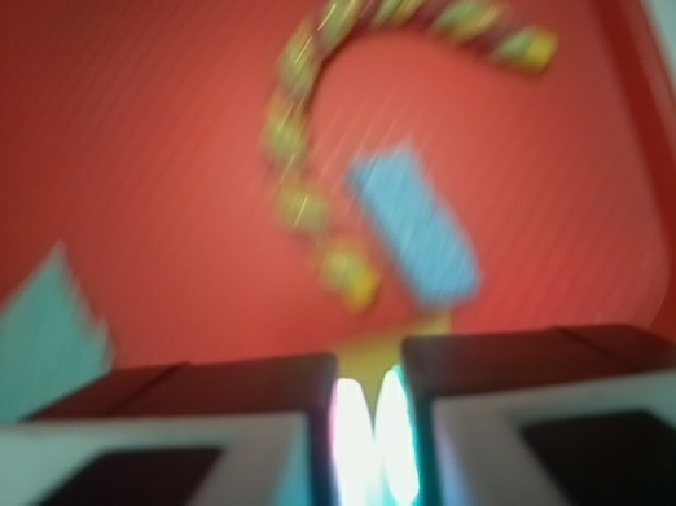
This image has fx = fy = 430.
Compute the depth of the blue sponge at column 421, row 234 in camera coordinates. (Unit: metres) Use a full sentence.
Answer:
The blue sponge at column 421, row 234 has a depth from the camera of 0.183 metres.
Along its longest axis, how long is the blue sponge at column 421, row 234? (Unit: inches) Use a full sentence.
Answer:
The true length of the blue sponge at column 421, row 234, not its pixel size, is 2.9 inches.
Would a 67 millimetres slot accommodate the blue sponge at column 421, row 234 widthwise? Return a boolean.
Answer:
true
